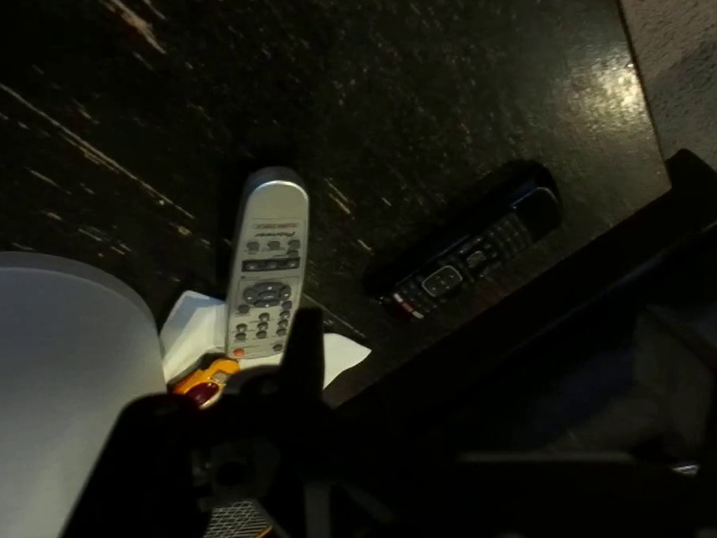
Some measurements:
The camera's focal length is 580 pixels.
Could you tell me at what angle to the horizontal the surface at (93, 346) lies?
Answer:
around 90°
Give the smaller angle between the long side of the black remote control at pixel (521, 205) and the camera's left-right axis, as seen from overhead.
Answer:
around 36°
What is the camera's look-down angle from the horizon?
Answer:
around 41°
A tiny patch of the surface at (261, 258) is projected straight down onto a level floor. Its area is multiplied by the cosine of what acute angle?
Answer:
around 2°
